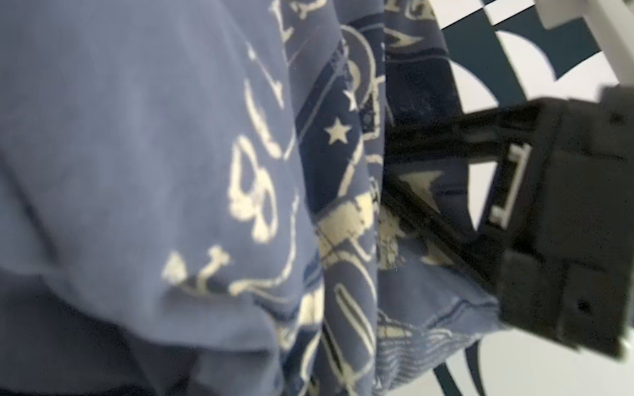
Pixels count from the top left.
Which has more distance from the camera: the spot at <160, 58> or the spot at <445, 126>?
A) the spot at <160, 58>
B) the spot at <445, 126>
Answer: B
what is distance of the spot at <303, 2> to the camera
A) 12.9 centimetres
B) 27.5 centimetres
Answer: A
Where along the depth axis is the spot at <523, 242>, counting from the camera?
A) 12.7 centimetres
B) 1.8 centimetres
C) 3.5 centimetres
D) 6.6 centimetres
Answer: A
